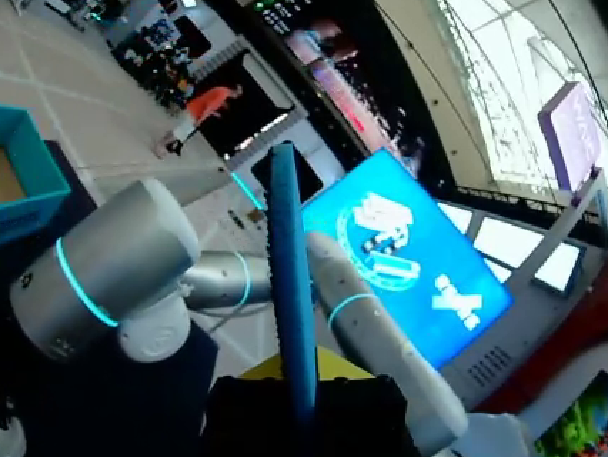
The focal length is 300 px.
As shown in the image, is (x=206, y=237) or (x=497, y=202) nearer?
(x=206, y=237)

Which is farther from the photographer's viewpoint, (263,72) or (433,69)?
(263,72)

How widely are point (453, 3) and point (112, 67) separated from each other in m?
6.871

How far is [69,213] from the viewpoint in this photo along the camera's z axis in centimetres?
69.1

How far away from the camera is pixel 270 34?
6.241 metres

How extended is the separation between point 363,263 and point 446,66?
596.4 cm

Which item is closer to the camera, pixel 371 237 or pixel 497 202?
pixel 371 237

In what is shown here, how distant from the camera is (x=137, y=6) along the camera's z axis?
445.6cm

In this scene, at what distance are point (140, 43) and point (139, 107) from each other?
1.926 m

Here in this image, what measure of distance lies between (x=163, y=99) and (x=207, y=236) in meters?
4.210

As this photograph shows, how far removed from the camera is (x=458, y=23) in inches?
172.86

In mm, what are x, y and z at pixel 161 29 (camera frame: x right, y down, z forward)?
(-3251, -4528, 5220)

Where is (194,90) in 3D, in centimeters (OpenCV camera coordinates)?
(-278.3, -349.7, 676.4)

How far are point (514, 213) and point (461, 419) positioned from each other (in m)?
5.311

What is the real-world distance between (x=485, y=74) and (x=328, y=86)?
11.818 ft

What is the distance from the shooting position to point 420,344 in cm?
126.8

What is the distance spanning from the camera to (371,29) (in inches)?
220.26

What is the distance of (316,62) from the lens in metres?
6.427

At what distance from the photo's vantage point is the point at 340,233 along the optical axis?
58.37 inches

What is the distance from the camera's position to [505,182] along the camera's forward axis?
490.8 centimetres

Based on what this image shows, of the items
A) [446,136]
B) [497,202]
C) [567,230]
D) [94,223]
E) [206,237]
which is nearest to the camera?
[94,223]

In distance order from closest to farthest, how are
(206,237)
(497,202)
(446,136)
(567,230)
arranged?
(567,230), (206,237), (497,202), (446,136)

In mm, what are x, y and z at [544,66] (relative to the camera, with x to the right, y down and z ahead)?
(4341, -2970, 3568)
